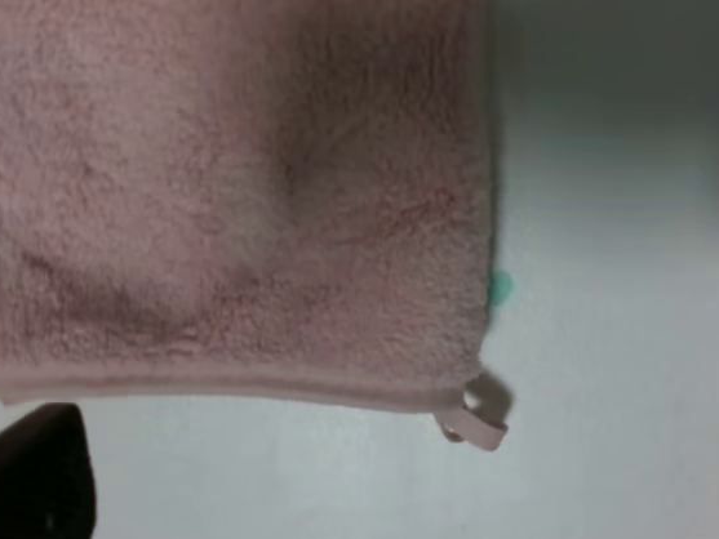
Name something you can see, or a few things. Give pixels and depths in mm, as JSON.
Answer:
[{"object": "towel", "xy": [221, 166], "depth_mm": 188}]

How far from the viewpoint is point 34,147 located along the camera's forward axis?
19.6 centimetres

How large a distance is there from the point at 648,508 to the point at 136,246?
5.60 inches

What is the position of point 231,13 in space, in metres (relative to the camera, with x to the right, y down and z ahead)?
(-0.029, -0.059, 0.181)

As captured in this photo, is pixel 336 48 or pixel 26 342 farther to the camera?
pixel 26 342

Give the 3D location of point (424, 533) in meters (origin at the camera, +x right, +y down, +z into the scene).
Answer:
(0.017, 0.069, 0.209)

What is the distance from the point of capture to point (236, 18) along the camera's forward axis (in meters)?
0.18

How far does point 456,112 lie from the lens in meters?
0.17

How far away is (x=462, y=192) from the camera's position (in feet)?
0.57

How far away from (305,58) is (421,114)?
0.097 feet

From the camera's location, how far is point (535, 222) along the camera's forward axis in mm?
182

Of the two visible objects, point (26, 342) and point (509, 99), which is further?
point (26, 342)

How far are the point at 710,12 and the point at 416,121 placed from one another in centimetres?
6.5

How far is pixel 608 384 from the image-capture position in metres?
0.19

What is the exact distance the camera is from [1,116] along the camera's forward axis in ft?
0.64

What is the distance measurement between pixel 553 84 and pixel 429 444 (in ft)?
0.31

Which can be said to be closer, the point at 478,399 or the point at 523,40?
the point at 523,40

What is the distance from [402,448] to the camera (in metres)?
0.20
